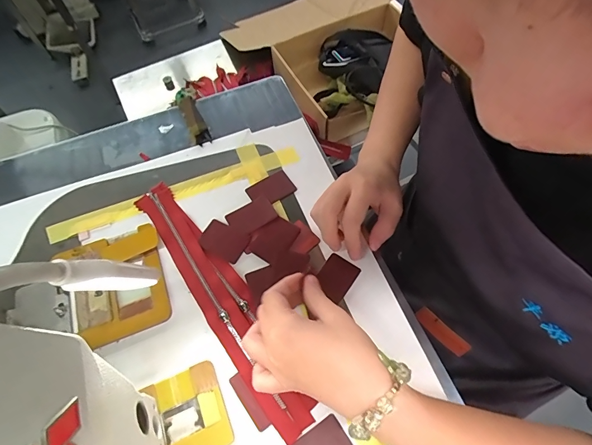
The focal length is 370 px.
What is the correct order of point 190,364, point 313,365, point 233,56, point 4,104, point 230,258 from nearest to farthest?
point 313,365 → point 190,364 → point 230,258 → point 233,56 → point 4,104

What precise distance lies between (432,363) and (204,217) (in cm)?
27.2

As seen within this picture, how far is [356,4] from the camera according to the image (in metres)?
2.223

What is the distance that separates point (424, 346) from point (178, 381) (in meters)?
0.225

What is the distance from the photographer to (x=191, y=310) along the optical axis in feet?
1.192

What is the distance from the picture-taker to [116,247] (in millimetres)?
384

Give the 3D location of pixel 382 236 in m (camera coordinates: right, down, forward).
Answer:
(0.083, 0.013, 0.354)

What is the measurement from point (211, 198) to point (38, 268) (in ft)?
0.924

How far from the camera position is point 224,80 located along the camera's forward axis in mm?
865

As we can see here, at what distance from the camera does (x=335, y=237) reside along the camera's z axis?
1.151 feet

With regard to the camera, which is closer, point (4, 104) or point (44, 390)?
point (44, 390)

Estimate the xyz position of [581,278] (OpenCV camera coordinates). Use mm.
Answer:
(163, 32, 210)

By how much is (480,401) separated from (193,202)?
418mm

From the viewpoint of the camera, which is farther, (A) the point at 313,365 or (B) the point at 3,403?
(A) the point at 313,365

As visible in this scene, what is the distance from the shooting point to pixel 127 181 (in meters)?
0.440

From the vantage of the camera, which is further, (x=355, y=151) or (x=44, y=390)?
(x=355, y=151)

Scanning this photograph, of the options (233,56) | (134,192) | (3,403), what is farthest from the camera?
(233,56)

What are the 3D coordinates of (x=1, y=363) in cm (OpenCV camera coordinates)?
(-10.2, 4.8, 12.7)

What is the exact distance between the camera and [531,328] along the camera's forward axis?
28.6 centimetres

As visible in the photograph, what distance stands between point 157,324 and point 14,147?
51.4cm

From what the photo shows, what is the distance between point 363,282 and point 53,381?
0.282 metres

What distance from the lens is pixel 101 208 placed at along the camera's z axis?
16.46 inches

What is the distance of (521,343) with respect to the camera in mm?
304
